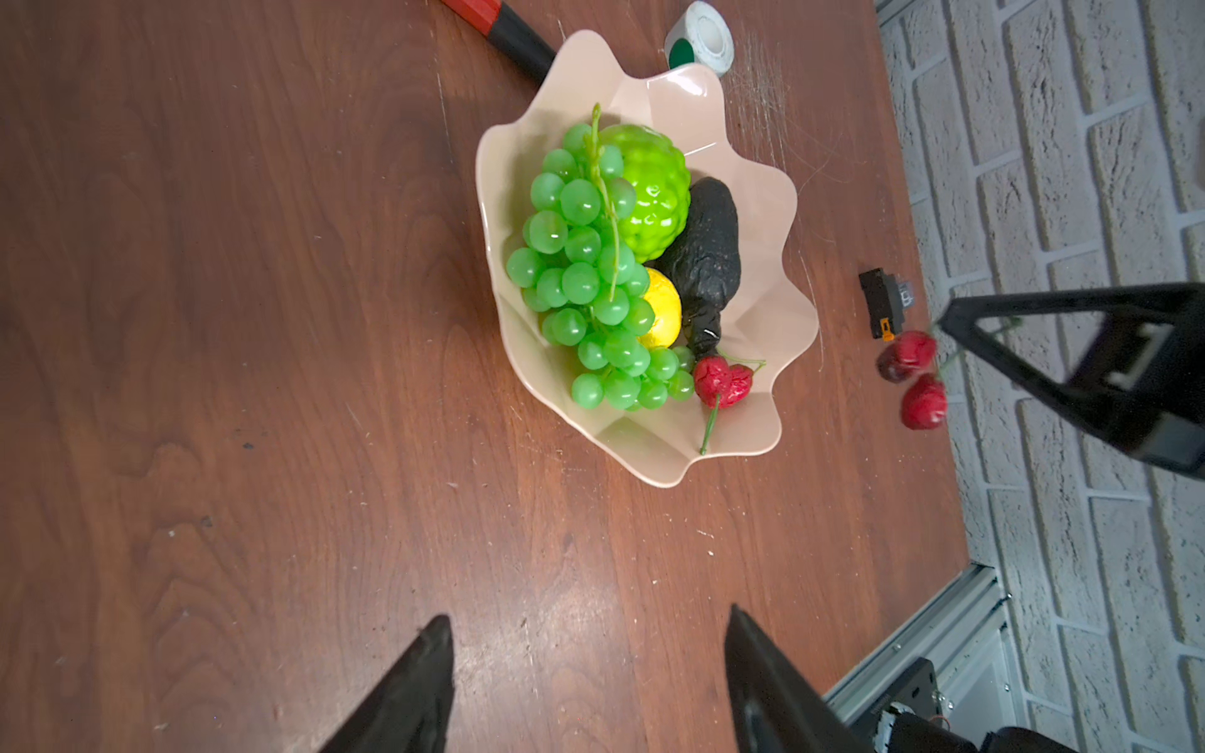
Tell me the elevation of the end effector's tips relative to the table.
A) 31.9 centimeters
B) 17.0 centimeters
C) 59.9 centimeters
B) 17.0 centimeters

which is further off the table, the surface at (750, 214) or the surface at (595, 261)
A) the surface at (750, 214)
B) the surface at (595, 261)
B) the surface at (595, 261)

